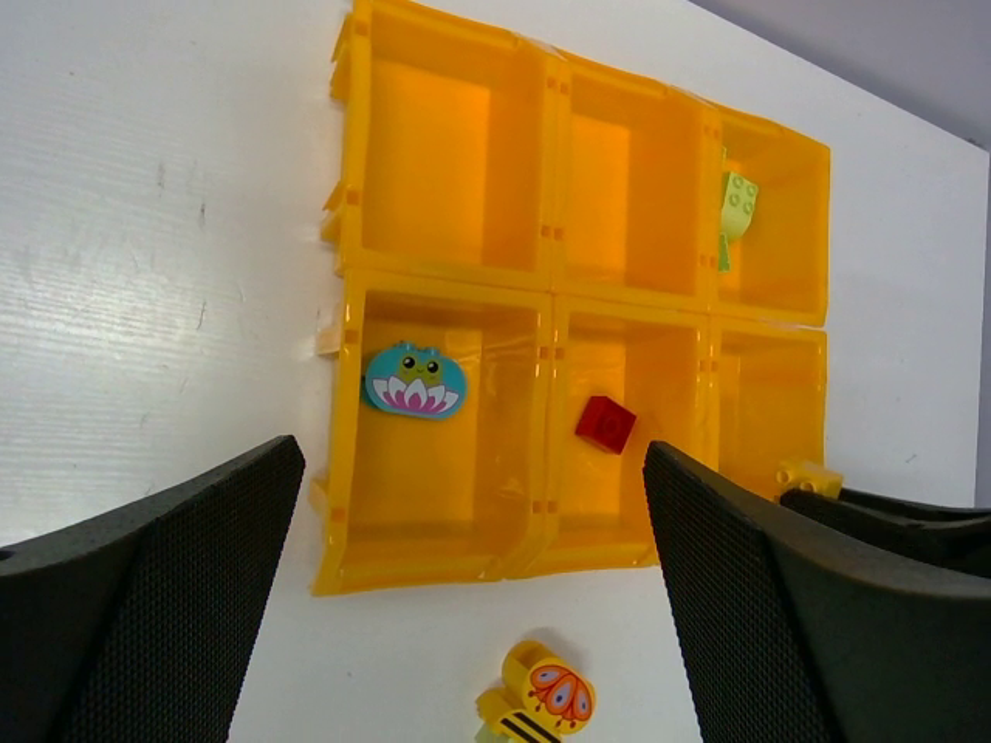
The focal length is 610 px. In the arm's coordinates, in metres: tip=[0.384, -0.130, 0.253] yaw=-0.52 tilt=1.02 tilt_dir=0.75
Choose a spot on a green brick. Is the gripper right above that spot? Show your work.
Green brick: pixel (736, 209)
Spot straight below the gripper: (339, 431)
Error right in the picture ≈ 0.321 m
Error up in the picture ≈ 0.177 m
Picture right, in the arm's axes = (cos(yaw), sin(yaw)) = (cos(-0.52), sin(-0.52)) = (0.868, -0.497)
Picture up, in the arm's axes = (-sin(yaw), cos(yaw)) = (0.497, 0.868)
Move = error right × picture right + error up × picture up = 0.321 × (0.868, -0.497) + 0.177 × (0.497, 0.868) = (0.367, -0.006) m
Target = tip + move = (0.384, -0.130) + (0.367, -0.006) = (0.751, -0.136) m
Distance to move = √(0.367² + (-0.006)²) = 0.367 m
Lined up (within 0.02 m)? 0.367 ≥ 0.02, so no
